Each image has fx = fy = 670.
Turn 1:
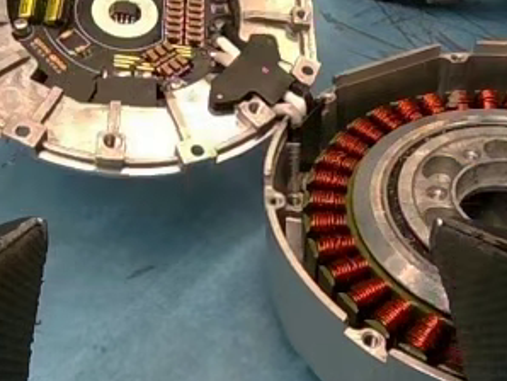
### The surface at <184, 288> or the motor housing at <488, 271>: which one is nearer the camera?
the motor housing at <488, 271>

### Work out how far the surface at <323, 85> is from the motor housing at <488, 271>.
11.6 centimetres

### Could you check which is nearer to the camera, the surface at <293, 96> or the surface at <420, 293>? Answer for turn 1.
the surface at <420, 293>

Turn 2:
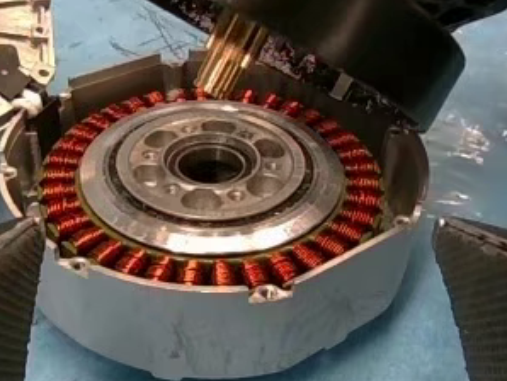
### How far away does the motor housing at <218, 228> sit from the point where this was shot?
13.3 centimetres

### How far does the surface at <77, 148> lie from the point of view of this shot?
15.6 centimetres

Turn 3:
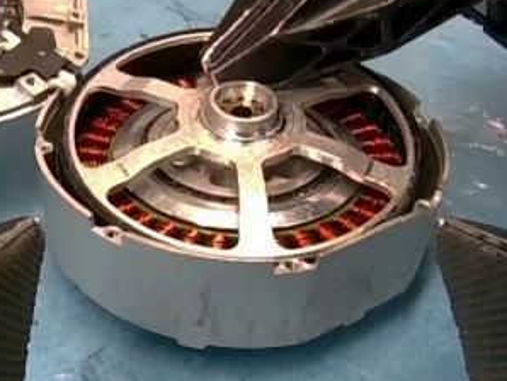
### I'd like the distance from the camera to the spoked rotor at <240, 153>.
14.3 centimetres

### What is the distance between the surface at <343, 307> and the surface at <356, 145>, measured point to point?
3.9 centimetres

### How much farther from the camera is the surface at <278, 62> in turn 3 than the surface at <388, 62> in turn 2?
2.7 centimetres

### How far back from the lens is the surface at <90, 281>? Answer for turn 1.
14.8 centimetres

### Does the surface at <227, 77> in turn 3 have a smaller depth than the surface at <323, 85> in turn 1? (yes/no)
yes

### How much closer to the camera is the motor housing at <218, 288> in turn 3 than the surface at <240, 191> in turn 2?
2.2 centimetres

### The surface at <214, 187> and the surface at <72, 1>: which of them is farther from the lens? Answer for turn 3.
the surface at <72, 1>

